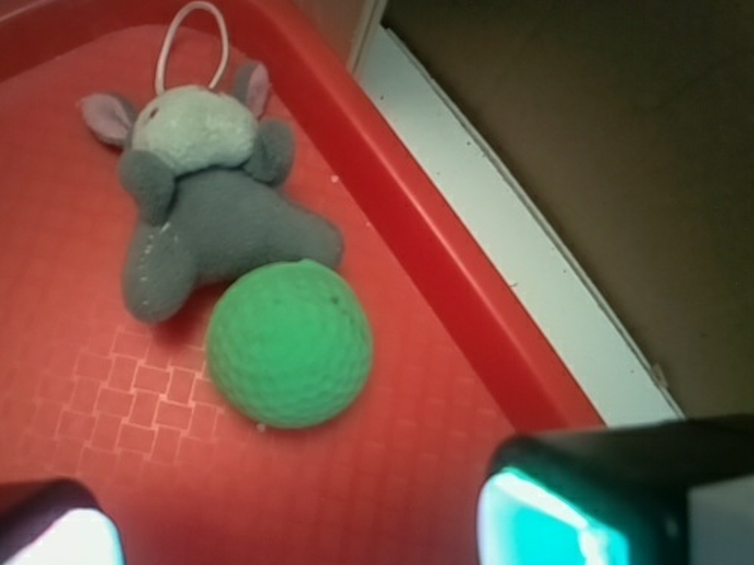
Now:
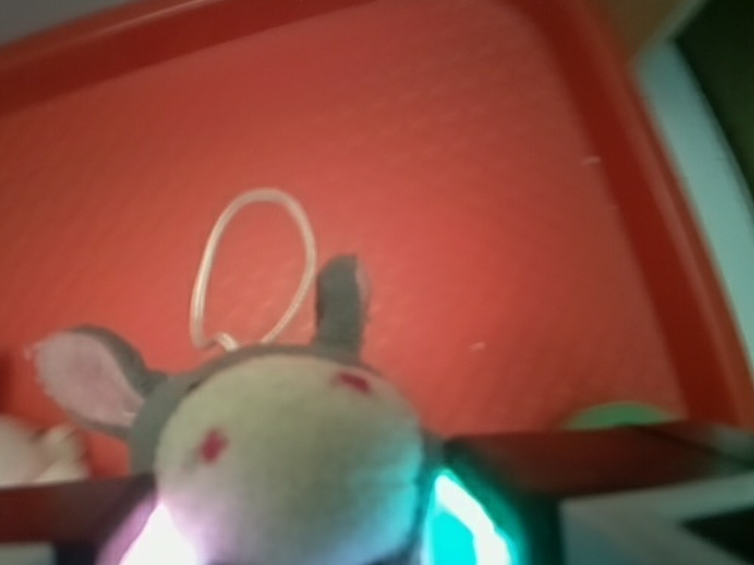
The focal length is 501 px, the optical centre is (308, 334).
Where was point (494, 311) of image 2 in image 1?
hidden
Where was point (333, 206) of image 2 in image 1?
[44, 283]
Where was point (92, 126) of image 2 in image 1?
out of view
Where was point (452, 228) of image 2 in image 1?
hidden
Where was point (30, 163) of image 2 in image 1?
out of view
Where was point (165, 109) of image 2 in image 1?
out of view
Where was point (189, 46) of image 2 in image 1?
out of view
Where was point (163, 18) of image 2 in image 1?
out of view
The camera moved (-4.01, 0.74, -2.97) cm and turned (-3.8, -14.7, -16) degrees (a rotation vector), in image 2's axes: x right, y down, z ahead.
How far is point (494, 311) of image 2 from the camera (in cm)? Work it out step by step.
Same point in image 1: hidden, so can't triangulate
Depth: about 17.7 cm
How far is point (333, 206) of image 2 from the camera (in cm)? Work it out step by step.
Same point in image 1: (44, 283)
Lens distortion: small
With the camera's turn undone = (44, 283) rotated by (3.8, 14.7, 16) degrees = (214, 207)
Shift in x = 214 - 333 = -119 px
Pixels from centre = 214 - 308 = -94 px
Depth = (focal length * move right - pixels from centre * move ahead) / shift = (501 * (-4.01) - (-94) * (-2.97)) / (-119) = (-2009.01 - 279.18) / (-119) = -2288.19 / (-119) = 19.2 cm
